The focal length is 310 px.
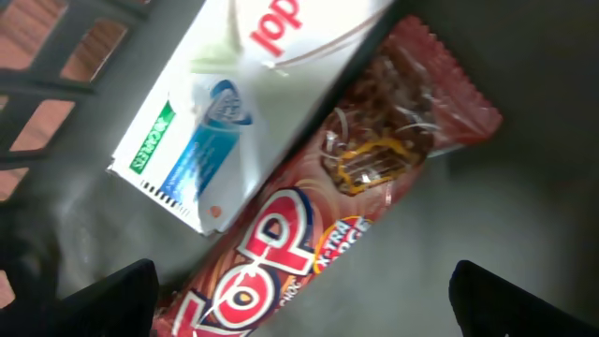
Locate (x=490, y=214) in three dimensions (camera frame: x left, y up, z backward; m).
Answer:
(-0.079, -0.019, -0.127)

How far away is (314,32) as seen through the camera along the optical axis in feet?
0.342

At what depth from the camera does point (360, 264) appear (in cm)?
13.9

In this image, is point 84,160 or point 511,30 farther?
point 84,160

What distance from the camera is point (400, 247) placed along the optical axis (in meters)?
0.135

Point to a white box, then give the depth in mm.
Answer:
(242, 94), 113 mm

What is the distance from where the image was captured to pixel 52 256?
15.0 cm

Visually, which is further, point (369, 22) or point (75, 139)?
point (75, 139)

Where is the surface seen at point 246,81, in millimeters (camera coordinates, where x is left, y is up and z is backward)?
(20, 32, -112)

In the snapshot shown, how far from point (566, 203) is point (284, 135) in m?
0.117

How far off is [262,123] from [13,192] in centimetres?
11.2

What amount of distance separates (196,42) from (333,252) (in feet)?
0.301

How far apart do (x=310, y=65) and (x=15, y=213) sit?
0.481 ft

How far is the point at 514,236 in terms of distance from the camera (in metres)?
0.127

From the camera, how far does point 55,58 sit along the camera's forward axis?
0.096 m

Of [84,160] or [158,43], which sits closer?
[158,43]

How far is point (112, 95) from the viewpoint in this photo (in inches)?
4.84

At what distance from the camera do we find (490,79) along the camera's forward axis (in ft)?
0.381

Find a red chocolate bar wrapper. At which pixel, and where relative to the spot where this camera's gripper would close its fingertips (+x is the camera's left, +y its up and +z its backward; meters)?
(364, 178), offset (-0.024, 0.030, -0.017)
